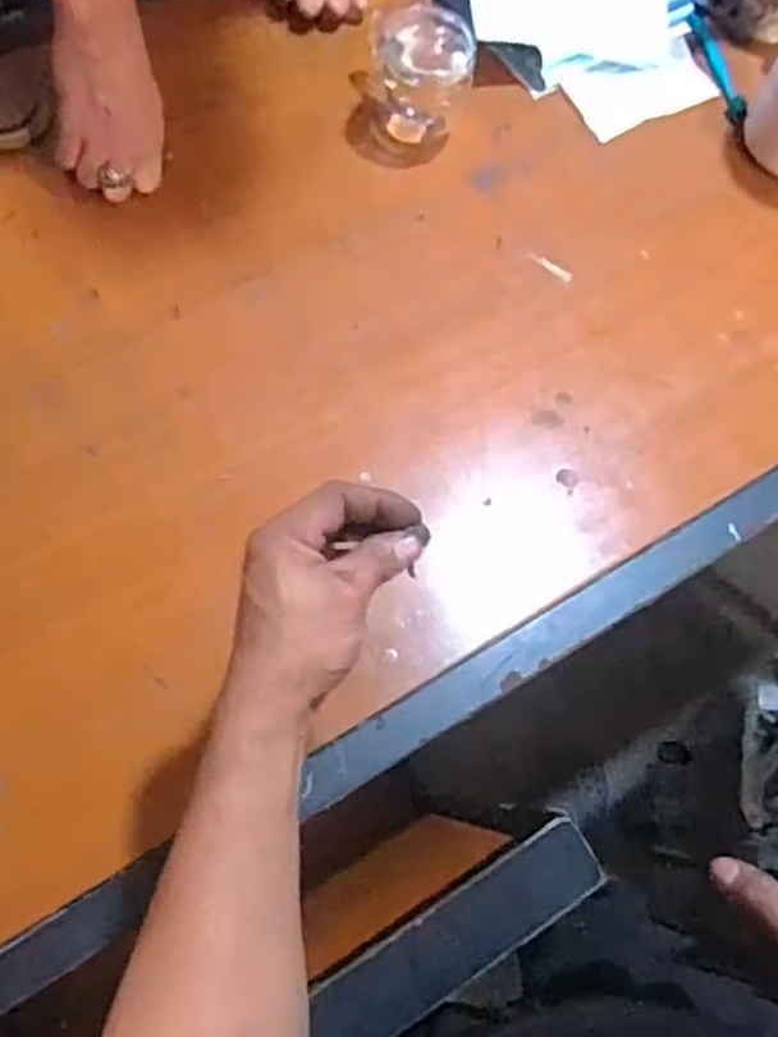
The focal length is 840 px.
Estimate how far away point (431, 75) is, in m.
0.736
